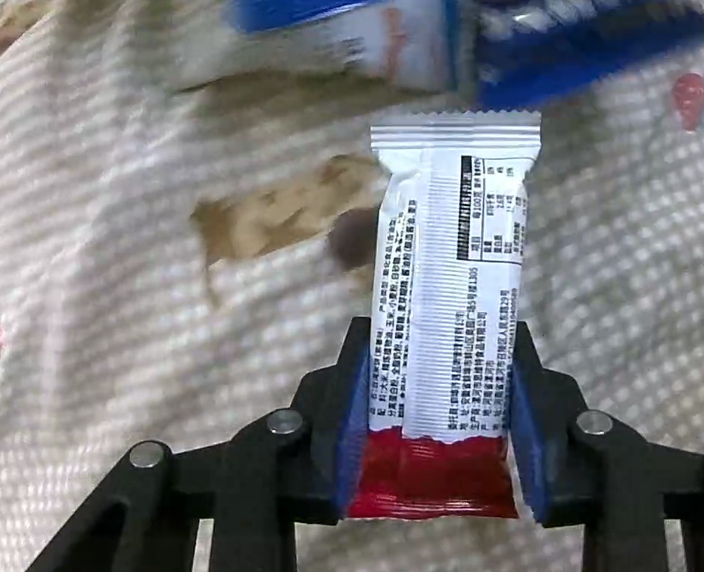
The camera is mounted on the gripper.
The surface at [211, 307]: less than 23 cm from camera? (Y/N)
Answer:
Y
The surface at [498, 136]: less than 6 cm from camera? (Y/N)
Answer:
N
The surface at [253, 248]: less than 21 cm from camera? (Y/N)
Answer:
Y
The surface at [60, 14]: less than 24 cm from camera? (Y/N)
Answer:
Y
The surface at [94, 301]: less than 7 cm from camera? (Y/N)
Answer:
N
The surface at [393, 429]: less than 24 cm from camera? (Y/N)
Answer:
Y
